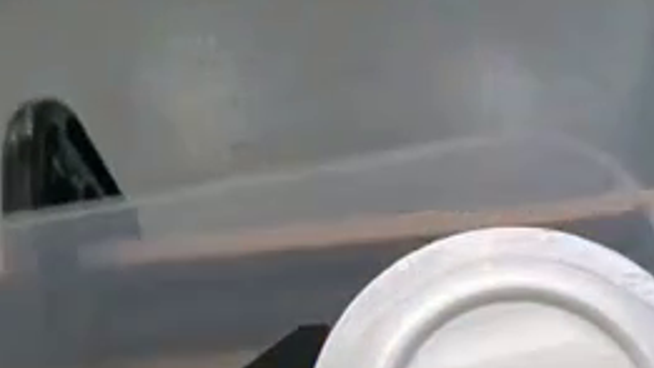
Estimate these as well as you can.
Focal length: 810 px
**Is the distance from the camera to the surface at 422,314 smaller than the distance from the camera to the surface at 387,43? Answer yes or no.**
yes

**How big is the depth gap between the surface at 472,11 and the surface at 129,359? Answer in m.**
by 1.23 m

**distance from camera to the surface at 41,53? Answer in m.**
Looks like 1.45 m.

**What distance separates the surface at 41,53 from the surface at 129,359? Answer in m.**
Around 1.34 m.

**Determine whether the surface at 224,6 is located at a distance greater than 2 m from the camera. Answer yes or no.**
no

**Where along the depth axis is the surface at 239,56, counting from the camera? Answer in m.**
The depth is 1.42 m.

